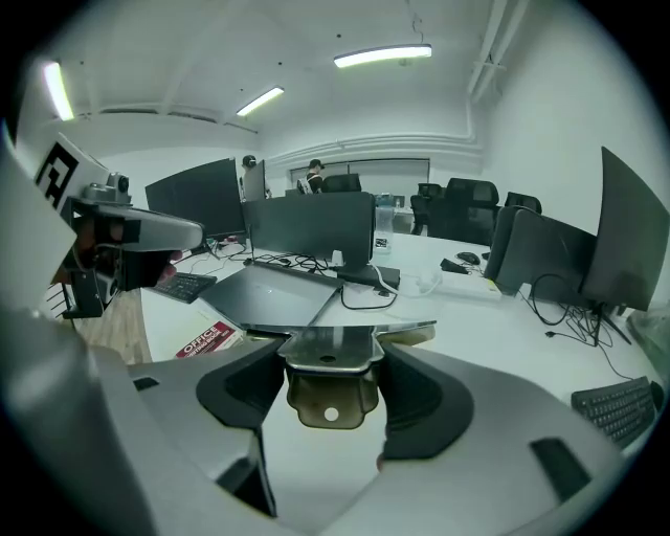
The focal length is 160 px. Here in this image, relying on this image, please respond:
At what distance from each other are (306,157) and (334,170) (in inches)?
32.40

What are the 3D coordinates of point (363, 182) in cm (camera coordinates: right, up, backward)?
(60.4, 192.4, -343.7)

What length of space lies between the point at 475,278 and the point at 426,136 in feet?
9.56

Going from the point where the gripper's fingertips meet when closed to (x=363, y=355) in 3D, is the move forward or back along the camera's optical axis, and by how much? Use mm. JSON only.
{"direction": "back", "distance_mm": 22}

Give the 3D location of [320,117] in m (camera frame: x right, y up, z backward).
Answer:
(-0.393, 3.373, -2.840)

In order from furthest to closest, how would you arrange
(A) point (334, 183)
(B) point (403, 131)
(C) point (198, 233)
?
1. (B) point (403, 131)
2. (A) point (334, 183)
3. (C) point (198, 233)

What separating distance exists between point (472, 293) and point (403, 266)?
25.9cm

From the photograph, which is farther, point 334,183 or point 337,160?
point 337,160

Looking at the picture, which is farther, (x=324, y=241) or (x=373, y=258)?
(x=373, y=258)

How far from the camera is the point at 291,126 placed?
10.541 feet

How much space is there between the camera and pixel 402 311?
0.34 m

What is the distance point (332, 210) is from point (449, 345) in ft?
1.59

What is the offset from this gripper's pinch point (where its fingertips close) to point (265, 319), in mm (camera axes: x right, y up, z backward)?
(-143, -61, -194)

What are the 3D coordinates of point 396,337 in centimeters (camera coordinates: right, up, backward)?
(4.7, -5.8, -11.6)

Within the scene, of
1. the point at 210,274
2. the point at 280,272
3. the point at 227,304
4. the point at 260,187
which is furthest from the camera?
the point at 260,187

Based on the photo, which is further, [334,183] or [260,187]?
[334,183]

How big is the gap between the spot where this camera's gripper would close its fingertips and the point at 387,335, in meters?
0.05

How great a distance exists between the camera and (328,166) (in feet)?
11.88

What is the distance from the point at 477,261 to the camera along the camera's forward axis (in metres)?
0.56

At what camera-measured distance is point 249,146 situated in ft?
11.56

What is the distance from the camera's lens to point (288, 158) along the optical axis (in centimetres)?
343.1

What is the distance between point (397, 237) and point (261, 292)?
847 mm

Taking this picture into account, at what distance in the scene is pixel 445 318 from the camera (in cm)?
30.9

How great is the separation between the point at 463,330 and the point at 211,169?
3.486 feet

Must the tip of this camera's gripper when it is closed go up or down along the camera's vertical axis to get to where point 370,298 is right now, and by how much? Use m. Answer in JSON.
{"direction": "down", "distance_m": 0.035}

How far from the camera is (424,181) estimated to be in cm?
282.1

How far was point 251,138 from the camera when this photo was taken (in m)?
3.51
